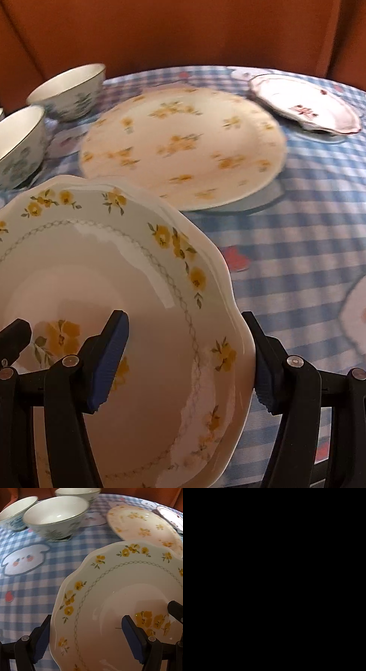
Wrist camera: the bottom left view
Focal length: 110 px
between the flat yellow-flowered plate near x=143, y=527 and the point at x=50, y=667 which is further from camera flat yellow-flowered plate near x=143, y=527
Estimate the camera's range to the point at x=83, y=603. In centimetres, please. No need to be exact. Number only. 12
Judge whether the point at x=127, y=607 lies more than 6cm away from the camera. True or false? true
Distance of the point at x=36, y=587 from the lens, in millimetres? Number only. 169
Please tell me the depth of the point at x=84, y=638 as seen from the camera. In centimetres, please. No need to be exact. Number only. 11
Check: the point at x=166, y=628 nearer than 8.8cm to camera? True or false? false
